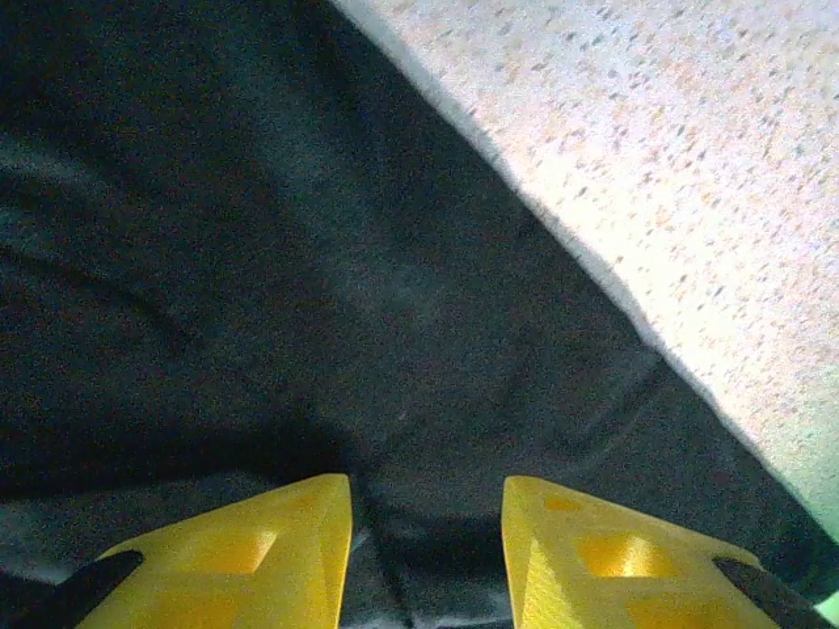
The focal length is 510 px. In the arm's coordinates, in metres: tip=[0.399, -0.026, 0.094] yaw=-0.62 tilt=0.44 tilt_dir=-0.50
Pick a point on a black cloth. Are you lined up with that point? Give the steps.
Black cloth: pixel (269, 274)
Where the gripper would land: (323, 332)
Gap right in the image ≈ -0.013 m
Gap up in the image ≈ 0.020 m
Image right, in the arm's axes = (cos(yaw), sin(yaw)) = (cos(-0.62), sin(-0.62)) = (0.814, -0.581)
Image up, in the arm's axes = (-sin(yaw), cos(yaw)) = (0.581, 0.814)
Move = gap right · image right + gap up · image up = -0.013 · (0.814, -0.581) + 0.020 · (0.581, 0.814) = (0.001, 0.024) m
New position = tip + move = (0.399, -0.026) + (0.001, 0.024) = (0.400, -0.002) m
Distance to move = √(0.001² + 0.024²) = 0.024 m
Lined up (within 0.02 m)? 0.024 ≥ 0.02, so no
